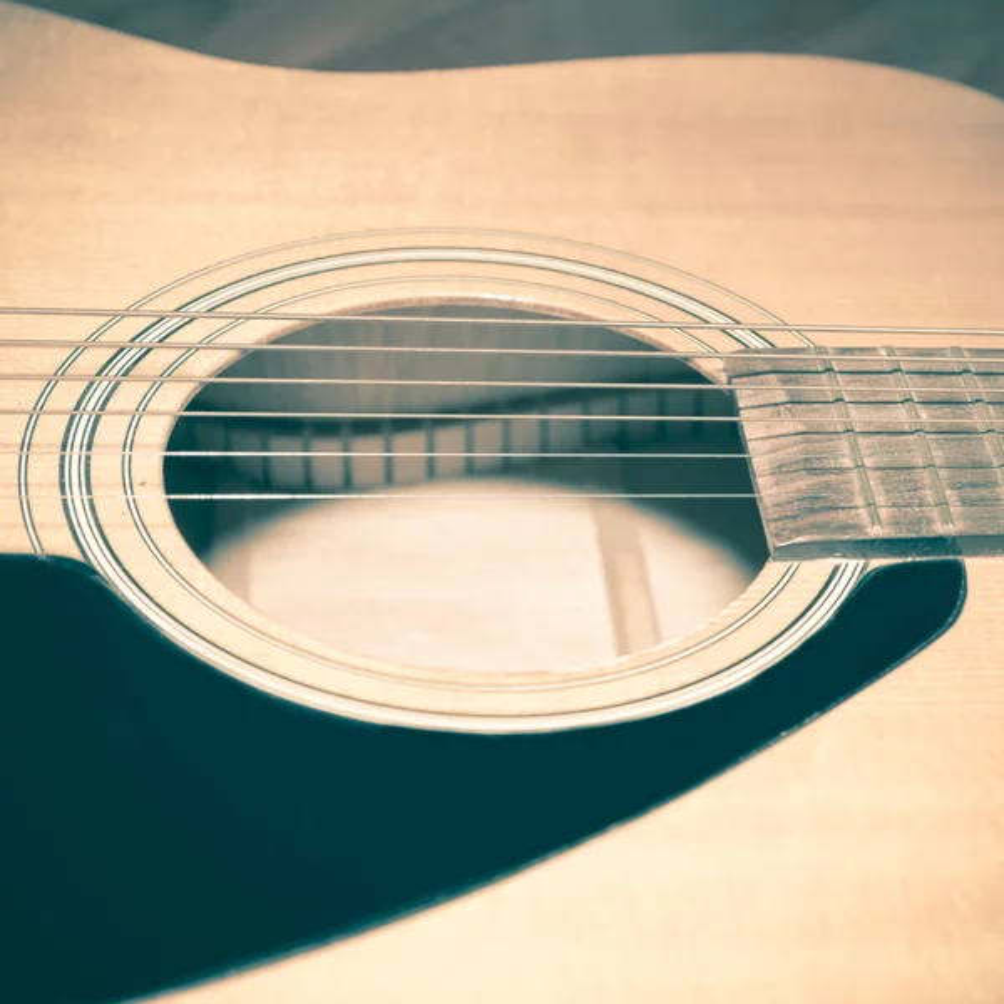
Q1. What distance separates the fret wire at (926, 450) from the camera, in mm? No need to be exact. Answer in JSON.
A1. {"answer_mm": 373}

